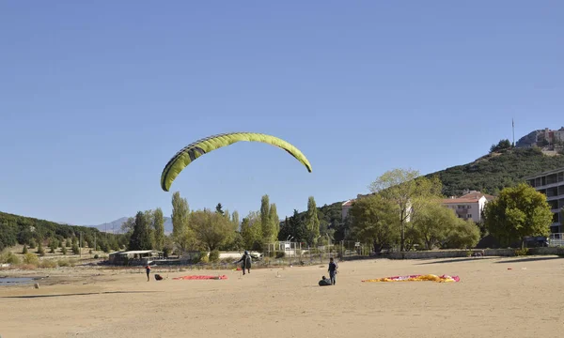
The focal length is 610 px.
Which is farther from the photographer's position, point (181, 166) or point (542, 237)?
point (542, 237)

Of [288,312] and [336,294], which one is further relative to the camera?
[336,294]

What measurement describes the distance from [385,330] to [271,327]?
298 cm

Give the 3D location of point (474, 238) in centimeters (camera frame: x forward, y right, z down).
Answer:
(6119, 1930, 703)

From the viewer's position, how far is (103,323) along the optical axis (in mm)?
17469

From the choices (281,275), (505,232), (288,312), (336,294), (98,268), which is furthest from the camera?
(98,268)

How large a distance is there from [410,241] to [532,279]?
41158 mm

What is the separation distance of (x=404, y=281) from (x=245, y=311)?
10.5m

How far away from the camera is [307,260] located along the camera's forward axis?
62.7 m

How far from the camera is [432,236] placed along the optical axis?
62.2 metres

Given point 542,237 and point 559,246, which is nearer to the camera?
point 559,246

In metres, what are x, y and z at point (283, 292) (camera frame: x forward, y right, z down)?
(24.42, 0.06, 4.95)

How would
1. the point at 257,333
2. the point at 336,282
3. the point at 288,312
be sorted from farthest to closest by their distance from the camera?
the point at 336,282 → the point at 288,312 → the point at 257,333

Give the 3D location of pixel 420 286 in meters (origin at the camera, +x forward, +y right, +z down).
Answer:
(23.30, 5.30, 4.51)

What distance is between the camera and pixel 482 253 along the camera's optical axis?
48844 millimetres

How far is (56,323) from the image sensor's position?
18.0m

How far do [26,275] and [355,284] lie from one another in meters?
42.8

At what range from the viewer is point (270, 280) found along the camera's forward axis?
33.8m

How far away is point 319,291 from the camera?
24.0 m

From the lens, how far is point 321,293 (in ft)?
75.7

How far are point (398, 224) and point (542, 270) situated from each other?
3661 cm

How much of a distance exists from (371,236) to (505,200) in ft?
67.6

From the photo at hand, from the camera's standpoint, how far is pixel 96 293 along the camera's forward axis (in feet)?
96.3
